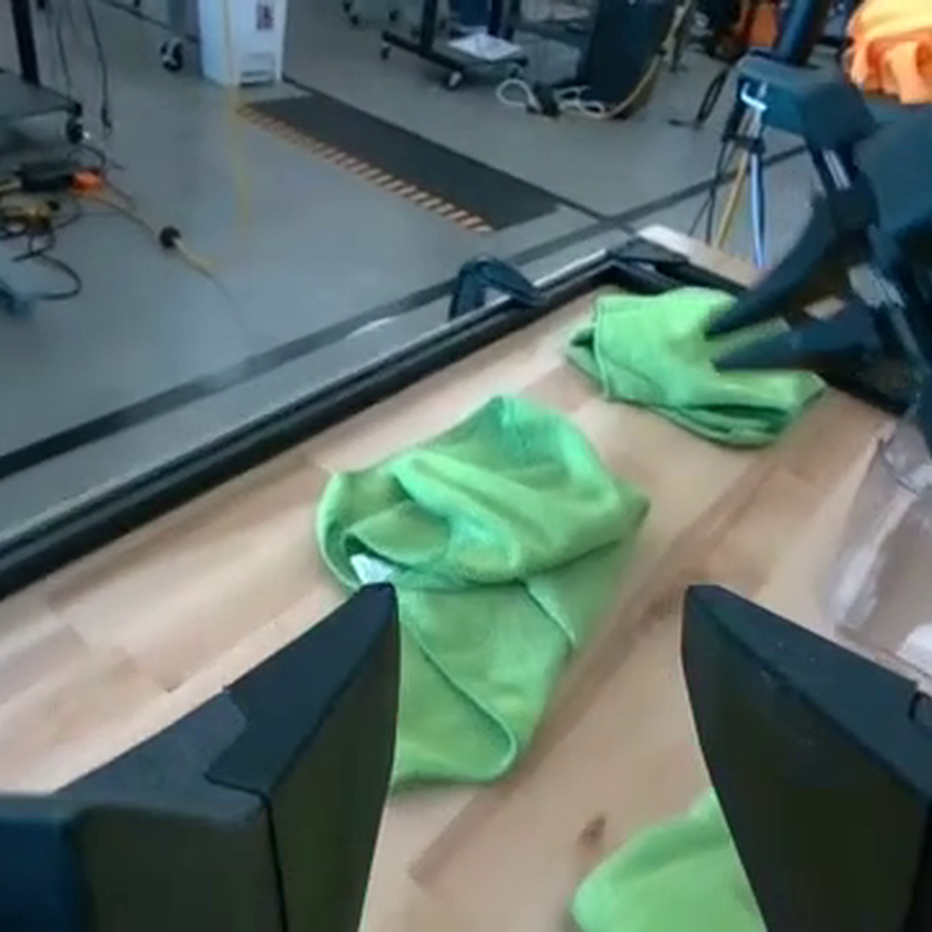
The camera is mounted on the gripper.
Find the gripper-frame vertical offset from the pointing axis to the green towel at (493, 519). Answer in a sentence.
For the arm to point straight at the green towel at (493, 519), its up/down shift in the tool frame is 4.7 inches down.
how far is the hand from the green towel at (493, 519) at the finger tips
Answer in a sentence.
Measured from the fingertips, the green towel at (493, 519) is 13.2 inches away.
